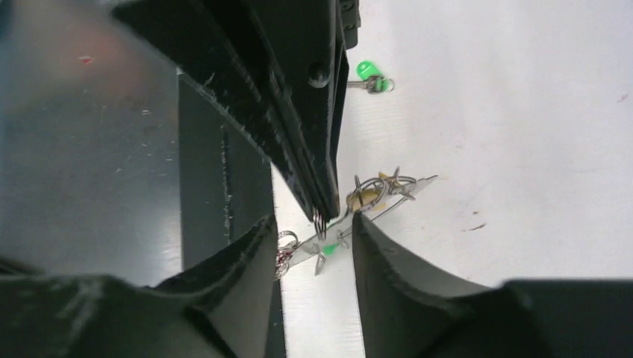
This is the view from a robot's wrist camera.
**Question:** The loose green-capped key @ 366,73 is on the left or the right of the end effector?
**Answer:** right

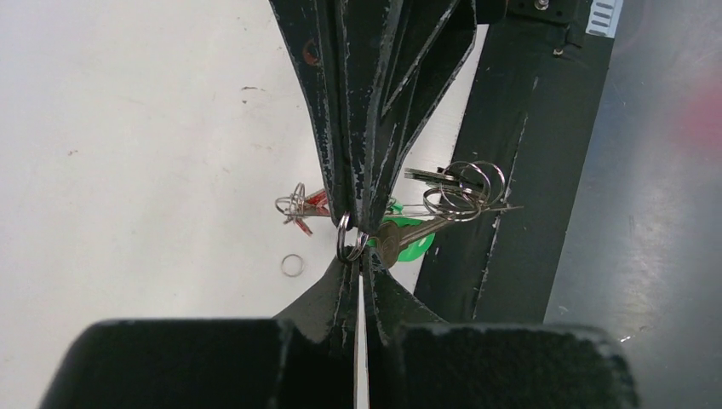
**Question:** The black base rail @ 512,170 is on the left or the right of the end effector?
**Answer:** right

